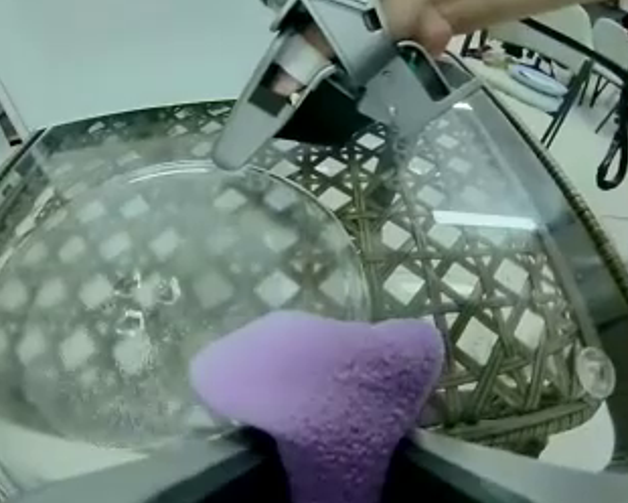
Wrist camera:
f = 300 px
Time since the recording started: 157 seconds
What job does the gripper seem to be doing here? Wiping or washing a clear plate.
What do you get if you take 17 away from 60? 43
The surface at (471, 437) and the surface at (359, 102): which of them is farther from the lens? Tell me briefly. The surface at (359, 102) is more distant.
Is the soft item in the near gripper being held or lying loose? It's being held.
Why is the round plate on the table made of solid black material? It isn't; it's clear and see-through.
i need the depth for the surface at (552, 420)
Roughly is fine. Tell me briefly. Maybe 13 cm.
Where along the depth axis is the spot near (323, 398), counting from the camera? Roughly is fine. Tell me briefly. 7 cm from the camera.
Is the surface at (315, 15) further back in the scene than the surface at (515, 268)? no
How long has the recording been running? 157 seconds
